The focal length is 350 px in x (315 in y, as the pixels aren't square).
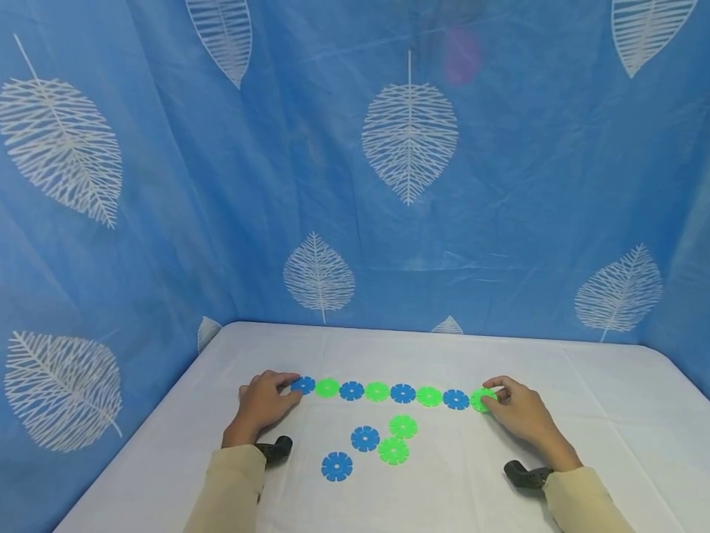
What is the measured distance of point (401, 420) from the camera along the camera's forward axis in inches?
23.82

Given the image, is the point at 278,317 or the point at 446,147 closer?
the point at 446,147

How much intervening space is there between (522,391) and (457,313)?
0.255m

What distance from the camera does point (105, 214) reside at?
0.529m

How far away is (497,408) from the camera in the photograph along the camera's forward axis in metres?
0.585

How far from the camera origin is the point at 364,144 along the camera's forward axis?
617mm

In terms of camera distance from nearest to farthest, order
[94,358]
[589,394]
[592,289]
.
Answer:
[94,358]
[589,394]
[592,289]

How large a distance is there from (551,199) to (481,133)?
7.31 inches

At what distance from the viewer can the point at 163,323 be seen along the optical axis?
669mm

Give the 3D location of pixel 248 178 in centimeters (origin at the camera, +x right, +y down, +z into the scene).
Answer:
(-20.9, -19.1, 68.0)

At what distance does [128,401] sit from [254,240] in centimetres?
39.4

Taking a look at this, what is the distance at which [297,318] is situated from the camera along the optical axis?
0.859 metres

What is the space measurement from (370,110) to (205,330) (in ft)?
2.065

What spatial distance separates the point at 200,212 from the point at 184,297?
7.91 inches

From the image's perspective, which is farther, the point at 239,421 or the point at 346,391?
the point at 346,391

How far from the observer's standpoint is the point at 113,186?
0.545 metres

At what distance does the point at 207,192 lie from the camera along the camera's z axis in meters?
0.684

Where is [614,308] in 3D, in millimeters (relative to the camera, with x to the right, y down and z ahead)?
(529, 95, 711)

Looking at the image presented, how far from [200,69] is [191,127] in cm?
10.7

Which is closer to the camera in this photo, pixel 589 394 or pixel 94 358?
pixel 94 358

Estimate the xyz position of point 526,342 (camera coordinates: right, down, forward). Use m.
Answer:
(0.394, 0.196, 0.800)

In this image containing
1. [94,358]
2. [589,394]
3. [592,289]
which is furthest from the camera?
[592,289]

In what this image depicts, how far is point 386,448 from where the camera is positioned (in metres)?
0.560
